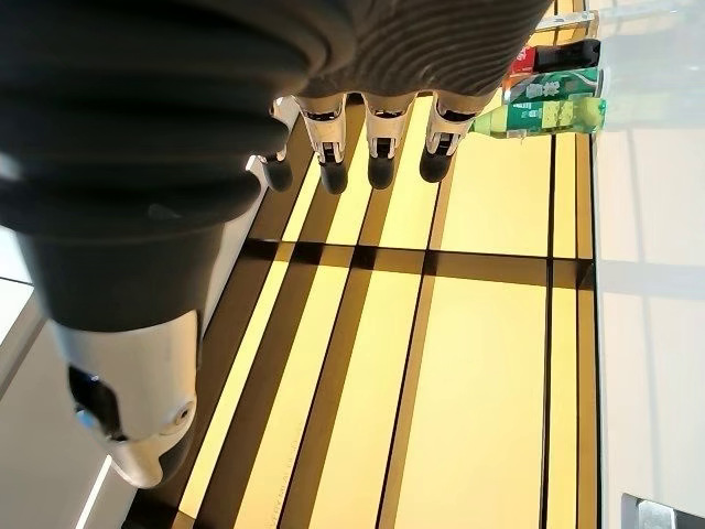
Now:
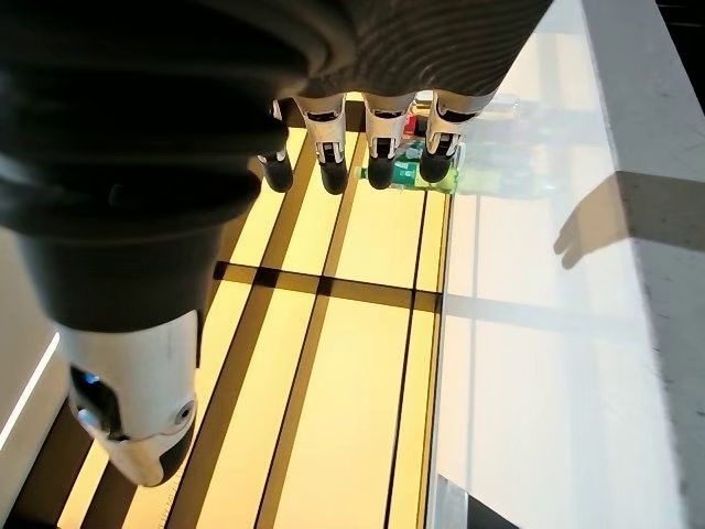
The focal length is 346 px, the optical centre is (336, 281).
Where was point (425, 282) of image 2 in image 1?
[567, 248]
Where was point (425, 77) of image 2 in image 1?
on the gripper
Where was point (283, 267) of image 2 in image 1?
[381, 243]
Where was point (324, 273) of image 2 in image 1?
[430, 247]
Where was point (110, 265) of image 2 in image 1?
on the gripper
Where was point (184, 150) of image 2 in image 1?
on the gripper
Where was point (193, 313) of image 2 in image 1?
on the gripper
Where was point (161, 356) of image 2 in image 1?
on the gripper
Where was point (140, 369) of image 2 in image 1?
on the gripper
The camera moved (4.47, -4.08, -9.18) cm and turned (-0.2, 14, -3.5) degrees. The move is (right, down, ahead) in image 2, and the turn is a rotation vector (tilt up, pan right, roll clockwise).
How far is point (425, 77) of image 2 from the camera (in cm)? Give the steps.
Match in image 1: it moves with the camera, so can't triangulate
Estimated depth ~ 8.6 cm
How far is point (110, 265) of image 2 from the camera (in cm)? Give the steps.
Match in image 1: it moves with the camera, so can't triangulate
Estimated depth ~ 5.7 cm
